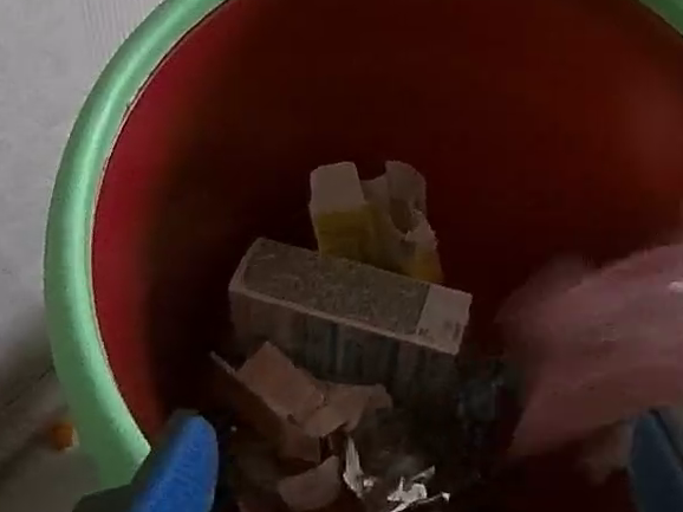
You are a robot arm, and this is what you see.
gripper aperture needed for the box @ (349, 319)?
a) 0.271 meters b) 0.125 meters c) 0.057 meters
Answer: c
Next: overall length of the box @ (349, 319).
a) 0.206 meters b) 0.108 meters
Answer: b
Estimate depth: the box @ (349, 319).
a) 0.208 meters b) 0.323 meters c) 0.502 meters
Answer: b
